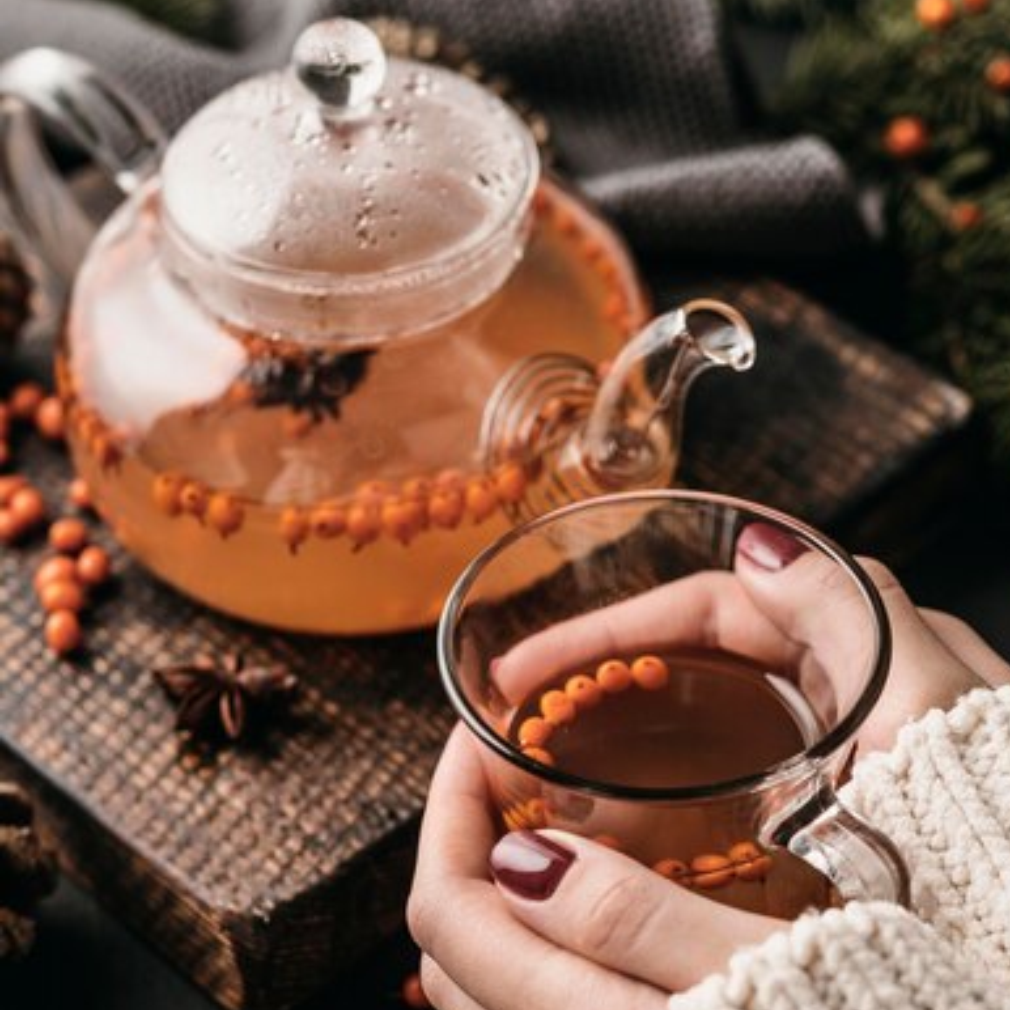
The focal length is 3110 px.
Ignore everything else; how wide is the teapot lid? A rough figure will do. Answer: 9 cm
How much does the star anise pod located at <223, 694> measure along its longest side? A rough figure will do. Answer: 3 cm
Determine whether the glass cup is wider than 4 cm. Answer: yes
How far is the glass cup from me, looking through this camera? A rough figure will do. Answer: 67 cm
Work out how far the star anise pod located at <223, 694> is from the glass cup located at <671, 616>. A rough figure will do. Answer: 14 cm
